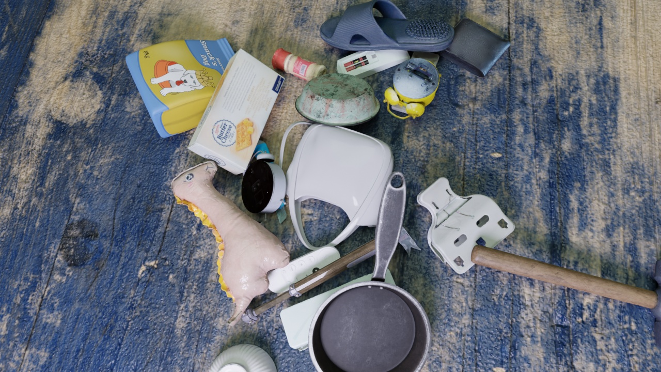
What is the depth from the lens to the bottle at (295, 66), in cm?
94.1
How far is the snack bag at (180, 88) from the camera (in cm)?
94.1
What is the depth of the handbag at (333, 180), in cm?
84.8
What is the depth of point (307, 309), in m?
0.748
